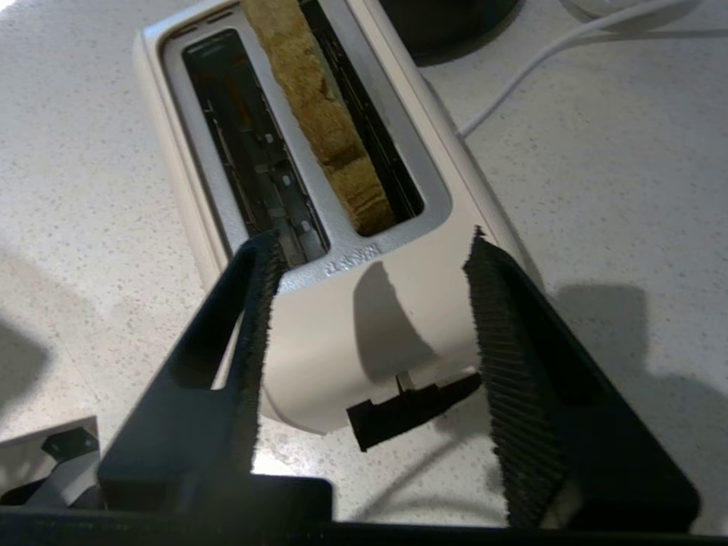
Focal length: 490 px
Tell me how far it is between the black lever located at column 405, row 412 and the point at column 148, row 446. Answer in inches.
4.8 in

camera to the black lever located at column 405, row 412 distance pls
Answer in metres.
0.179 m

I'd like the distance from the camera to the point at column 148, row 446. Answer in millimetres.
69 mm

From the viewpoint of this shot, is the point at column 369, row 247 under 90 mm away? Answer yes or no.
No

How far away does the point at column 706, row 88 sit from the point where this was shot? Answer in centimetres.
40.3 cm

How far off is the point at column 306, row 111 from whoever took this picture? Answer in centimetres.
16.3 cm

